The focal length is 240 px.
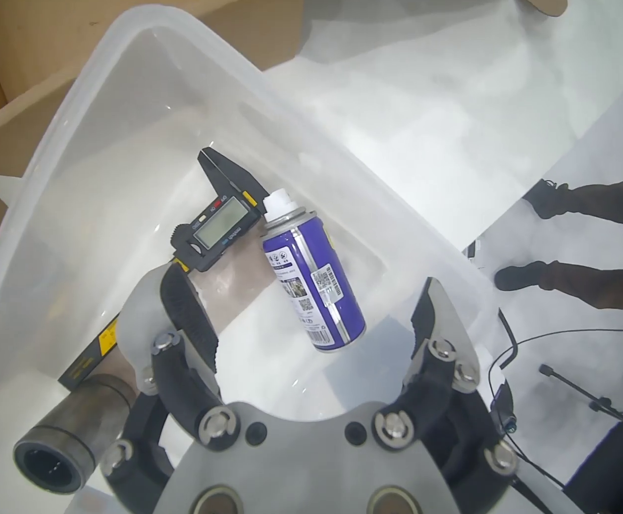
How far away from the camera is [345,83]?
0.587ft

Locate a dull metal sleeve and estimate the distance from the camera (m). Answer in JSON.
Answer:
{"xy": [78, 424], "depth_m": 0.139}

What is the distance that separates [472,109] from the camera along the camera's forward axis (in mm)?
194

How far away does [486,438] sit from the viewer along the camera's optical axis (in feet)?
0.208

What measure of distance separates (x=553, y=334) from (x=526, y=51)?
5.102 ft

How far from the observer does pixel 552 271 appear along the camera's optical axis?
0.911 m

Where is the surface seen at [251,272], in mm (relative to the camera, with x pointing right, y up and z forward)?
(-48, -13, 190)

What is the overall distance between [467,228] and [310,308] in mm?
161

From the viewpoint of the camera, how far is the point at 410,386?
0.235 feet

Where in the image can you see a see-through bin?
(350, 162)

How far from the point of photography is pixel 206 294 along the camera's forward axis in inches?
7.37

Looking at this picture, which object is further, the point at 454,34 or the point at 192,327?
the point at 454,34

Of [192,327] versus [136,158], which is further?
[136,158]

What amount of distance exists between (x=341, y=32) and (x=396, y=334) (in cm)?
24.8

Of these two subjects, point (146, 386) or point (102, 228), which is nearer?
point (146, 386)

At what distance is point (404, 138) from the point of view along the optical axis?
0.191 meters

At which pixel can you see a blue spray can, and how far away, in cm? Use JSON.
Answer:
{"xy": [311, 280], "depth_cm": 14.9}

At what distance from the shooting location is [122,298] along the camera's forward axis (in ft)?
0.589

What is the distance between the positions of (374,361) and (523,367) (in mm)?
1475

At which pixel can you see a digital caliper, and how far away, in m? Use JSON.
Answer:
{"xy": [220, 233], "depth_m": 0.166}

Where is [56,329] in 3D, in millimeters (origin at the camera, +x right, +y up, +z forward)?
(-210, -58, 175)
